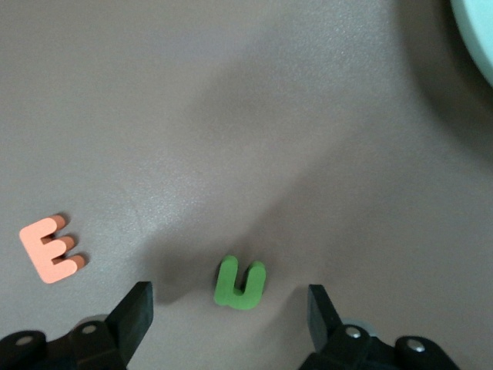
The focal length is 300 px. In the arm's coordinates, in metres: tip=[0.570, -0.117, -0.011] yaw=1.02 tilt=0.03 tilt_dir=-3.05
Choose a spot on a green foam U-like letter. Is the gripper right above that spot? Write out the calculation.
Green foam U-like letter: pixel (229, 296)
Going straight down, the gripper lands at: (230, 301)
Gap right in the image ≈ 0.002 m
Gap up in the image ≈ 0.008 m
Image right, in the arm's axes = (cos(yaw), sin(yaw)) = (cos(1.02), sin(1.02)) = (0.523, 0.852)
Image up, in the arm's axes = (-sin(yaw), cos(yaw)) = (-0.852, 0.523)
Move = gap right × image right + gap up × image up = 0.002 × (0.523, 0.852) + 0.008 × (-0.852, 0.523) = (-0.006, 0.006) m
Goal = tip + move = (0.570, -0.117) + (-0.006, 0.006) = (0.564, -0.111) m
Length of the move = √((-0.006)² + 0.006²) = 0.008 m
Lined up (within 0.02 m)? 0.008 < 0.02, so yes
